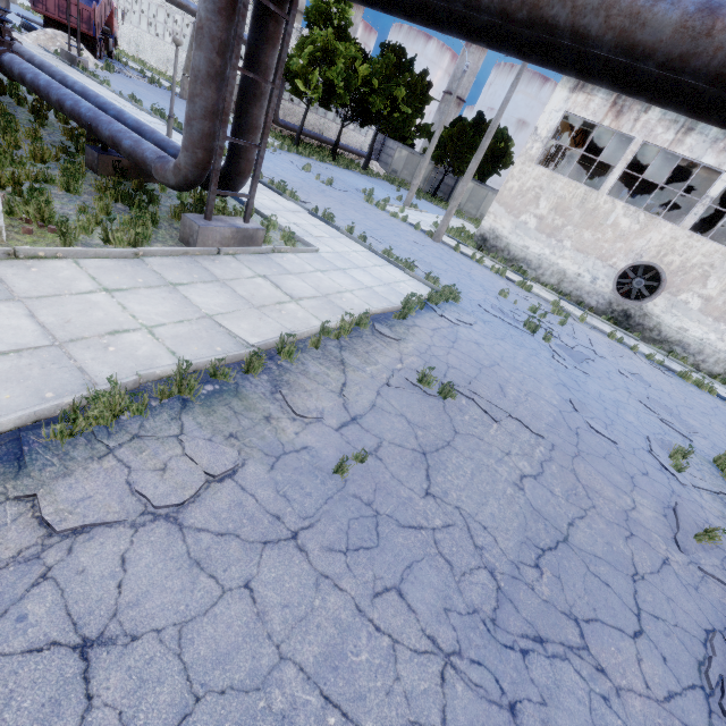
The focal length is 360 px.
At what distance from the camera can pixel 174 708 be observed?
227 cm

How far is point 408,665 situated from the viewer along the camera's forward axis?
2.96m

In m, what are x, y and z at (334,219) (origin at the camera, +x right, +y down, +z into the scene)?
(-1.10, -5.47, 13.84)

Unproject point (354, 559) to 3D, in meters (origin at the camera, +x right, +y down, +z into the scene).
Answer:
(-0.08, 1.90, 3.51)

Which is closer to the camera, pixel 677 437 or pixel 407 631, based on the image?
pixel 407 631

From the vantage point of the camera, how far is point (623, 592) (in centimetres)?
451

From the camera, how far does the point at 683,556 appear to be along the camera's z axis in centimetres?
560

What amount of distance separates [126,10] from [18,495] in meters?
59.7

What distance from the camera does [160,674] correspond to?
237 centimetres

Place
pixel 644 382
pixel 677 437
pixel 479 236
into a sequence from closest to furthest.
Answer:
pixel 677 437
pixel 644 382
pixel 479 236

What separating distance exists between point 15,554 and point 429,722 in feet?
10.7

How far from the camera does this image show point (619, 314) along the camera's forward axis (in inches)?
786

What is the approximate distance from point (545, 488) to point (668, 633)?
199 centimetres

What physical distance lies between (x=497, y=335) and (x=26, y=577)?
1072 centimetres

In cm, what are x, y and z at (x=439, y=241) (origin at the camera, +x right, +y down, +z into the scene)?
(417, -664, 1977)

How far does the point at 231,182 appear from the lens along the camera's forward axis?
26.2 ft

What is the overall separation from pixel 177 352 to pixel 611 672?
6049 mm

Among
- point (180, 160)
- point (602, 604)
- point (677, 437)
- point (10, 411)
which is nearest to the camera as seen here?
point (10, 411)

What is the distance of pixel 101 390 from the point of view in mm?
3602

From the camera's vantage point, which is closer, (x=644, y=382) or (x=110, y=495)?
(x=110, y=495)

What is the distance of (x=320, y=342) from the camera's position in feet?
20.2

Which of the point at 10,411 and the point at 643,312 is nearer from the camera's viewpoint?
the point at 10,411

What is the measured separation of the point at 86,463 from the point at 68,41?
2785cm
